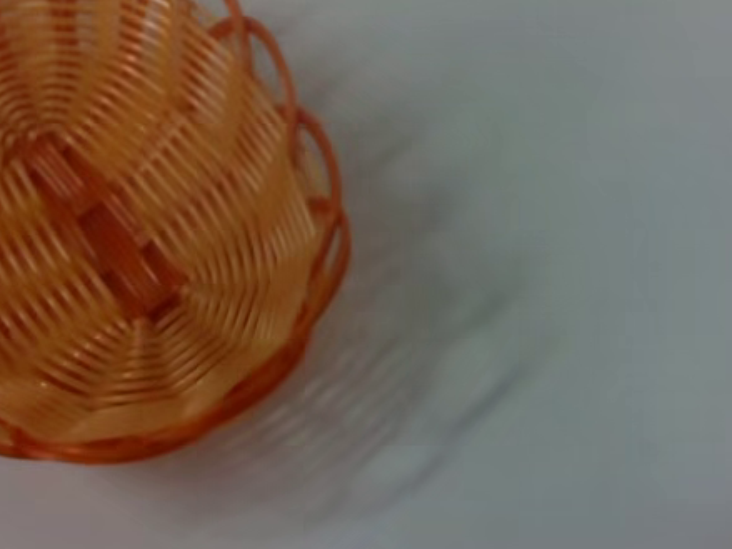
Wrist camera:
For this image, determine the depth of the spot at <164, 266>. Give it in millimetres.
277 millimeters
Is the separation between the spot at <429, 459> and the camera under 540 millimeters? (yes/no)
yes
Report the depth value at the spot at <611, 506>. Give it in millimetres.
233 millimeters
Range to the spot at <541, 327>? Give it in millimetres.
260 millimeters
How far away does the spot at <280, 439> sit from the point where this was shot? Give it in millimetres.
254 millimeters
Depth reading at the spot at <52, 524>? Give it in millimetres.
251 millimeters
